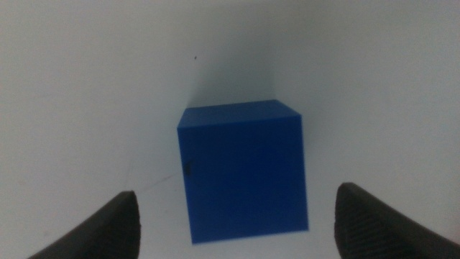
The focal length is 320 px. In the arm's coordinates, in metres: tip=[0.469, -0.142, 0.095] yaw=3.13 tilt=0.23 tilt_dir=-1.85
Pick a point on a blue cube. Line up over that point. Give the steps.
Blue cube: pixel (244, 169)
Where the gripper would land: (240, 194)
Gap right in the picture: about 0.003 m
Gap up in the picture: about 0.011 m
Picture right, in the arm's axes = (cos(yaw), sin(yaw)) = (cos(3.13), sin(3.13)) = (-1.000, 0.012)
Picture up, in the arm's axes = (-sin(yaw), cos(yaw)) = (-0.012, -1.000)
Move = gap right * picture right + gap up * picture up = 0.003 * (-1.000, 0.012) + 0.011 * (-0.012, -1.000) = (-0.003, -0.011) m
New position = tip + move = (0.469, -0.142) + (-0.003, -0.011) = (0.466, -0.153) m
Distance to move = sqrt((-0.003)^2 + (-0.011)^2) = 0.011 m
Lined up already (within 0.02 m)? 0.011 < 0.02, so yes
